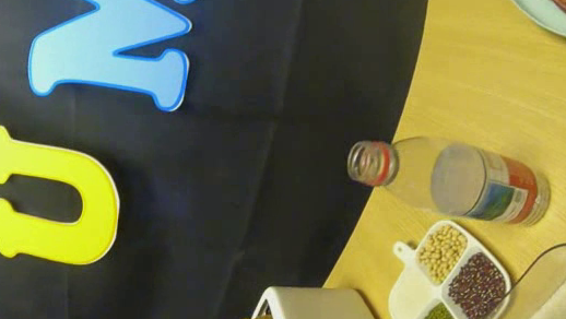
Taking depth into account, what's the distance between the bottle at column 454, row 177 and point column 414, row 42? About 0.462 m.
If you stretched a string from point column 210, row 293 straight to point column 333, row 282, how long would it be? About 0.267 m.
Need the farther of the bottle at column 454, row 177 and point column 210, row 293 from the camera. Point column 210, row 293.
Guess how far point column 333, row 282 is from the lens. About 0.652 m.
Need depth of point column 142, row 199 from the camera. About 0.622 m.
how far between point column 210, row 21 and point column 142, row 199 About 0.394 m.
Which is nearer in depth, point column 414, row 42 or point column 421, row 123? Point column 421, row 123.
